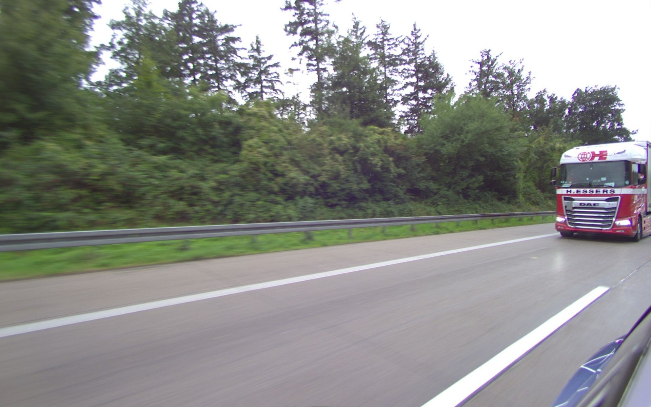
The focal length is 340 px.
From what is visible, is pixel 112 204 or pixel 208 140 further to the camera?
pixel 208 140

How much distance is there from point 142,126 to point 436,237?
1423 centimetres

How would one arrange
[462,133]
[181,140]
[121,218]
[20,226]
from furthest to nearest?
[462,133], [181,140], [121,218], [20,226]

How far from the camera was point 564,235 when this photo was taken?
1442cm

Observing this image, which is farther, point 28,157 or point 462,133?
point 462,133

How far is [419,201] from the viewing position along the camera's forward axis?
24.0m

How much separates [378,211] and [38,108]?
16.0 metres

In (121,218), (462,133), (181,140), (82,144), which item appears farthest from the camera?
(462,133)

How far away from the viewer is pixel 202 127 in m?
15.9

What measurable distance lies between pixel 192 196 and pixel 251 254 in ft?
17.4

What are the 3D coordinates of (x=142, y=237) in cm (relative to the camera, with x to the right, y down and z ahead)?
(-418, 85, 786)

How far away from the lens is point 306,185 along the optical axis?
16.6 m

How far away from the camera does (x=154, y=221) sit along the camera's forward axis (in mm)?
11439

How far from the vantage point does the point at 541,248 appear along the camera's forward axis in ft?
33.9

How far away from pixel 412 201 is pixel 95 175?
707 inches

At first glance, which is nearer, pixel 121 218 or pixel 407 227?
pixel 121 218

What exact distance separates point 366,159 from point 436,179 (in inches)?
421

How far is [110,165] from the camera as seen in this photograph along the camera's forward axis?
1115cm

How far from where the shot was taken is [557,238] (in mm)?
13227

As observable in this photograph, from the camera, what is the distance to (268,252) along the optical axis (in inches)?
363

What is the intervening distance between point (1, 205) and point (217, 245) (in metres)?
6.05

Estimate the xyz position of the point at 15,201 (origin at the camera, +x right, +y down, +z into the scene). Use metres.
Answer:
(-8.93, 0.06, 9.84)

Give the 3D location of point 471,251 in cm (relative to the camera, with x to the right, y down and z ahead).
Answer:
(432, 144, 966)
